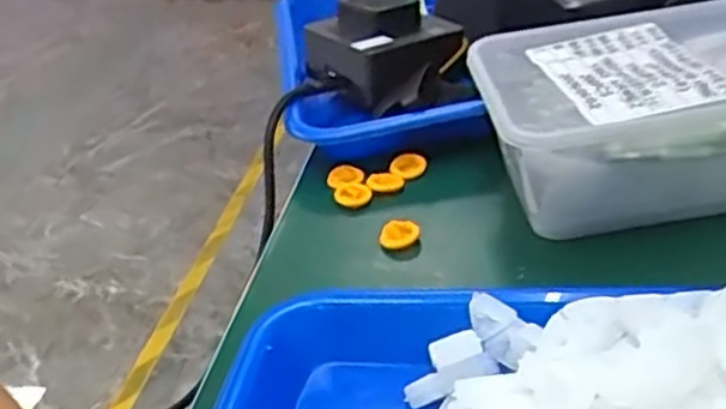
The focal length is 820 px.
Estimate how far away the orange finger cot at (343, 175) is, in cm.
45.4
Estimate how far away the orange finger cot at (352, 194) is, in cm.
44.1
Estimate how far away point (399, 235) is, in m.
0.402
